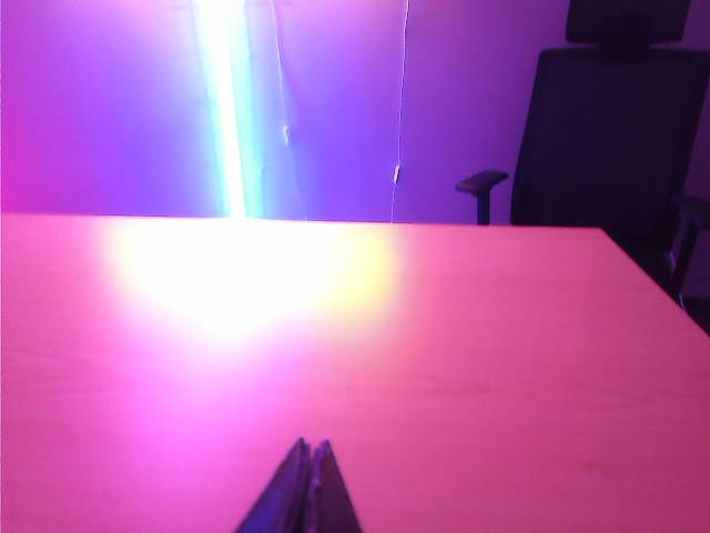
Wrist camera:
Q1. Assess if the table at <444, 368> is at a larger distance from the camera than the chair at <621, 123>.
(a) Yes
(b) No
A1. (b)

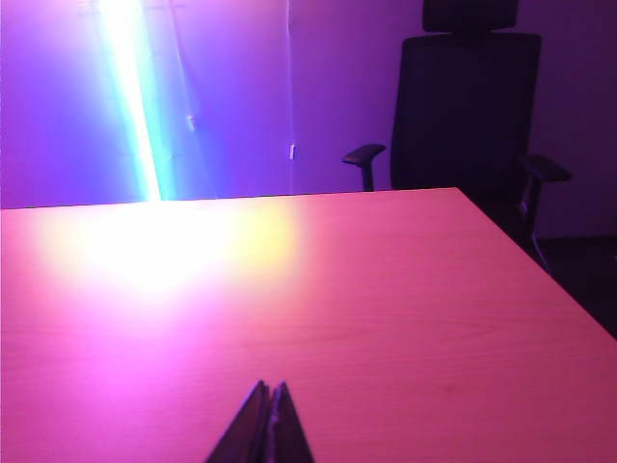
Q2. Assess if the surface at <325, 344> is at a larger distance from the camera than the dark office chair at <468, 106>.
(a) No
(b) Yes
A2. (a)

